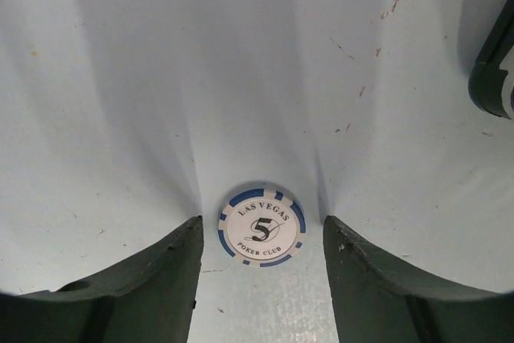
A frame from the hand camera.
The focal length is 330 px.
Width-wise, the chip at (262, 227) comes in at 0.040 metres.
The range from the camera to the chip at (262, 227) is 0.150 metres.
